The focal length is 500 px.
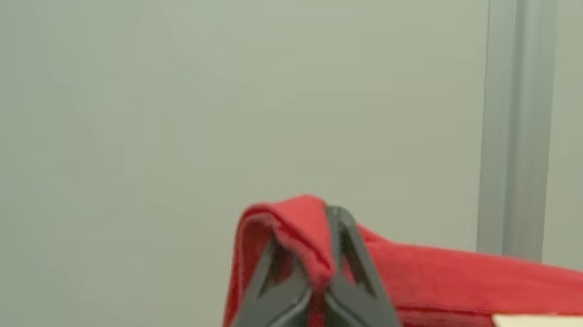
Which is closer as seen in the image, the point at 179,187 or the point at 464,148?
the point at 179,187

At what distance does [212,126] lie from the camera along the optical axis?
1.325 ft

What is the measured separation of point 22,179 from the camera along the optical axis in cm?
37.5

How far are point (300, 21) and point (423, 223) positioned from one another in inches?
8.11

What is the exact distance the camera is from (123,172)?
39.0 centimetres

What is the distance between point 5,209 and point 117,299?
4.28 inches

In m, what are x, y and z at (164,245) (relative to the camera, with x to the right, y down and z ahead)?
(-0.101, 0.066, 0.396)

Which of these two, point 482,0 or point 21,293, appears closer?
point 21,293

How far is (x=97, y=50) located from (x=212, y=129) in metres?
0.105

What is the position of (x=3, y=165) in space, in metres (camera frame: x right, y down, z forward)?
(-0.217, 0.001, 0.372)

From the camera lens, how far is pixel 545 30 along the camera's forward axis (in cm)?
46.8

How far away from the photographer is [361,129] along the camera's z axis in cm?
43.0

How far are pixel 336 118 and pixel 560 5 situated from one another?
24.7 cm

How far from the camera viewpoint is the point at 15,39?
14.70 inches

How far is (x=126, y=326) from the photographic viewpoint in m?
0.390

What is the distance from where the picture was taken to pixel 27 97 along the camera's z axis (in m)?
0.376

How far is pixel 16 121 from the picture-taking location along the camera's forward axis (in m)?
0.374

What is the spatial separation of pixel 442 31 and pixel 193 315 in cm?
32.7

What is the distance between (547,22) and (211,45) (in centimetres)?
31.3

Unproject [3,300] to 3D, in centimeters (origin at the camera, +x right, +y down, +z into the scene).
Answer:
(-22.1, 10.5, 37.2)

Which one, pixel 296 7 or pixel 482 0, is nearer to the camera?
pixel 296 7
